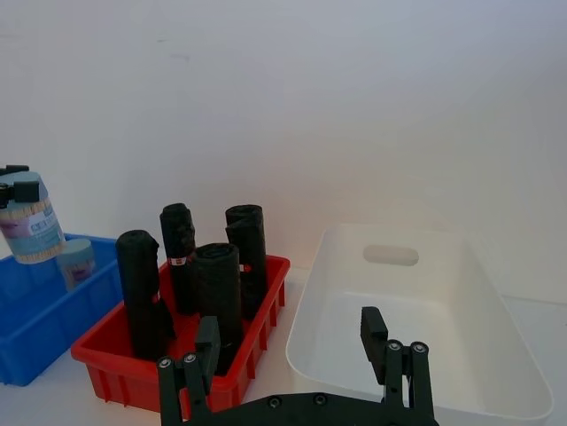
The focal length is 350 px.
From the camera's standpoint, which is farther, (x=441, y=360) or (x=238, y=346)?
(x=441, y=360)

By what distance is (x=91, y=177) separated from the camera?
0.68 metres

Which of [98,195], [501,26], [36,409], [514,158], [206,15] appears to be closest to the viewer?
[36,409]

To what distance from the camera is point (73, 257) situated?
512mm

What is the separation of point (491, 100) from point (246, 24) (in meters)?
0.35

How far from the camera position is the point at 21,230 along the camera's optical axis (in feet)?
1.07

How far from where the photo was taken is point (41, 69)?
623 millimetres

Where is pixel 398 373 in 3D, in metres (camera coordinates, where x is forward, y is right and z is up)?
(0.129, 0.043, -0.060)

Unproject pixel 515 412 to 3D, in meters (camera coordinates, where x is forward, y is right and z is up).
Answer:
(0.285, 0.192, -0.164)

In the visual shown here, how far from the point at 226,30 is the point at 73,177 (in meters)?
0.43

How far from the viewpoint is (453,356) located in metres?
0.42

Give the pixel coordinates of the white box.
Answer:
(310, 328)

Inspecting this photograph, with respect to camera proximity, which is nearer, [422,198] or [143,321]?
[143,321]

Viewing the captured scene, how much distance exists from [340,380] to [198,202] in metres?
0.39

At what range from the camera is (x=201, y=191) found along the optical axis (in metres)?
0.63

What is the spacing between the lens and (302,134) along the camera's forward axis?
540 millimetres

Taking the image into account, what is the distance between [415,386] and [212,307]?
251mm

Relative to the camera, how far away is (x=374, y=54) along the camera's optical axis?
1.547 ft
